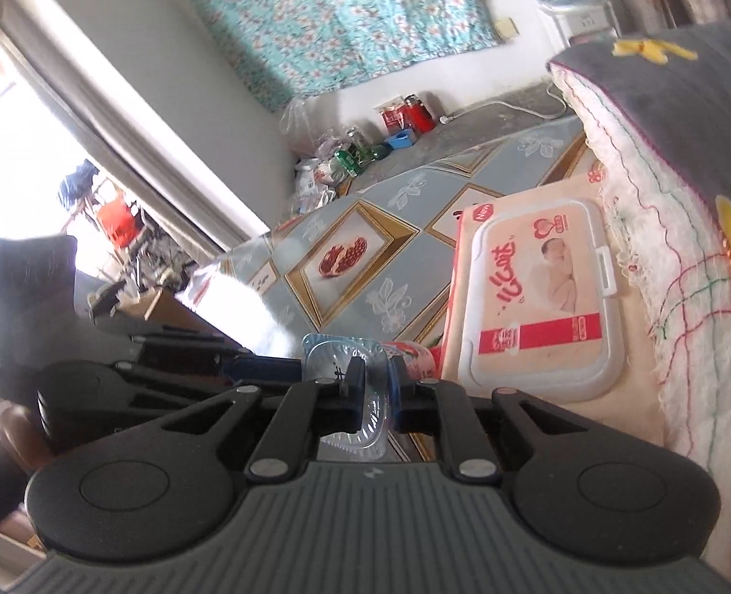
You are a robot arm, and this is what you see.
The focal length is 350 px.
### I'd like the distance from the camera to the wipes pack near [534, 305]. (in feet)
The camera depth at the wipes pack near [534, 305] is 0.5 ft.

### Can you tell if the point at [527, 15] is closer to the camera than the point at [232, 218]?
Yes.

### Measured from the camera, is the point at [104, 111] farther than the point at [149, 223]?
No.

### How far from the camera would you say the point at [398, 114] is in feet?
From the lens, the point at [398, 114] is about 5.2 ft away.

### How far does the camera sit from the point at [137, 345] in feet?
Seen from the camera, the point at [137, 345] lies at a depth of 0.6 ft.

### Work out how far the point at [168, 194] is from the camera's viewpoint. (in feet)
The range from the camera to the point at [168, 194] is 5.0 ft.

